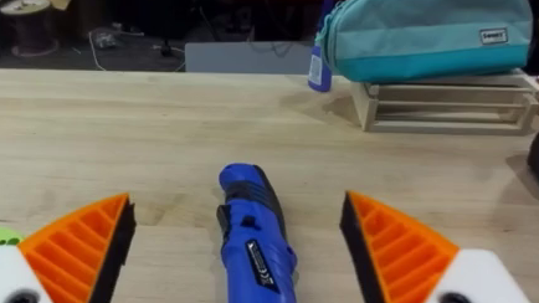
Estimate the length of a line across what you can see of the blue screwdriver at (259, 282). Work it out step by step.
Real size ≈ 4.5 cm
Edges: (227, 287), (291, 278)
Apparent size = sqrt((291 - 227)^2 + (287 - 278)^2) = 65 px
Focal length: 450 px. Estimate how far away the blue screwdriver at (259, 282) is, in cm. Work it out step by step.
Depth = focal length * real size / apparent size = 450 * 4.5 / 65 = 31.2 cm
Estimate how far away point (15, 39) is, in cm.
293.0
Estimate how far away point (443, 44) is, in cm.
49.6
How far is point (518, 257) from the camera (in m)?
0.377
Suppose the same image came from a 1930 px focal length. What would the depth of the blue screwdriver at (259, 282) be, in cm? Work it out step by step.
Depth = focal length * real size / apparent size = 1930 * 4.5 / 65 = 133.6 cm
